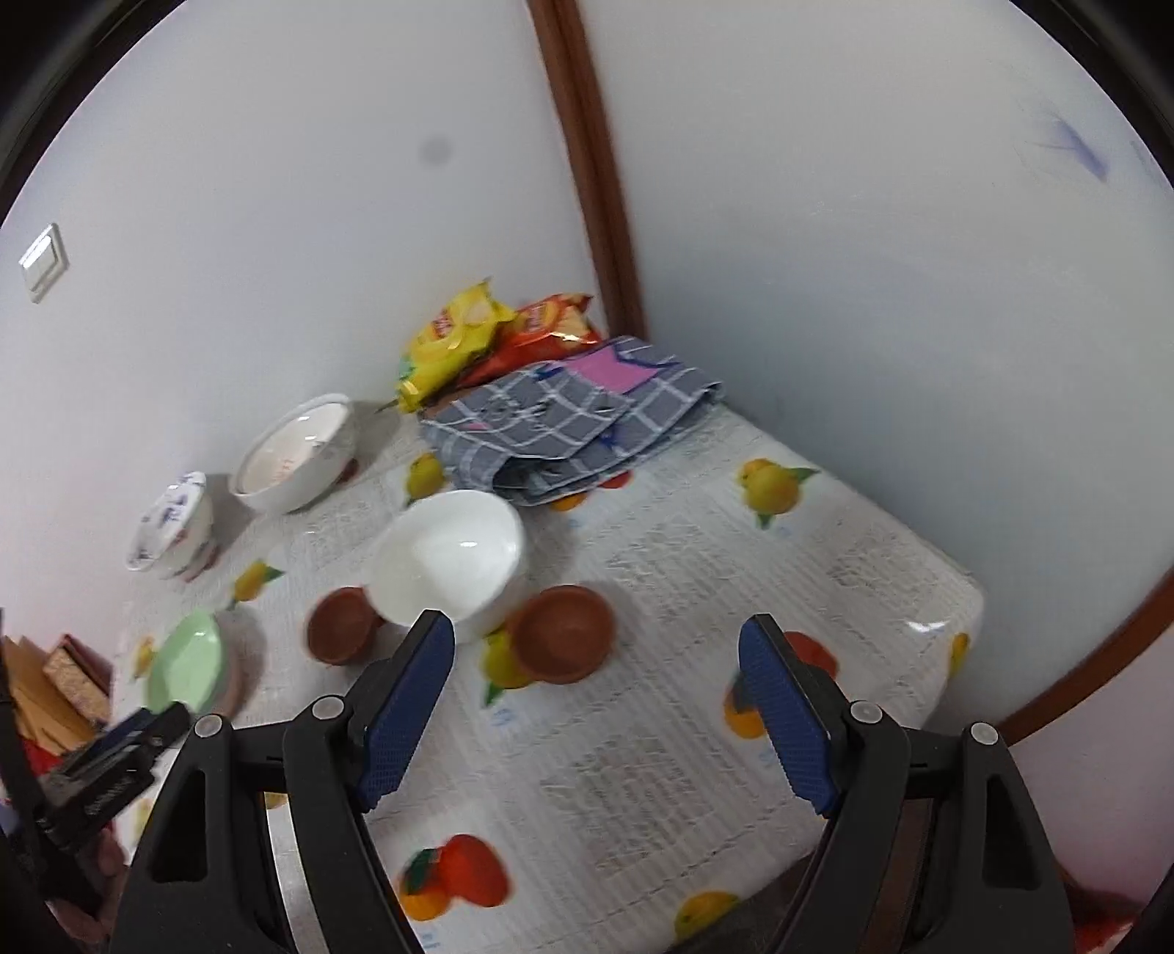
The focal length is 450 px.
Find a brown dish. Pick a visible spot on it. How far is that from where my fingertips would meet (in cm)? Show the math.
Where the fingertips would meet: at (600, 626), depth ≈ 12.9 cm
Brown dish: at (564, 634), depth ≈ 30.1 cm
Forward = object depth - fingertip depth = 30.1 - 12.9 = 17.2 cm
Right of the fingertips ≈ -2.3 cm
Down from the fingertips ≈ 5.5 cm
Straight-line distance = √(forward² + right² + down²) = √(17.2² + (-2.3)² + 5.5²) = 18.2 cm
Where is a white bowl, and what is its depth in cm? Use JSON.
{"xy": [450, 555], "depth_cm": 35.4}
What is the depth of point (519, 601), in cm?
30.6
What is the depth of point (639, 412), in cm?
43.0
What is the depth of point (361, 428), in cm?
58.4
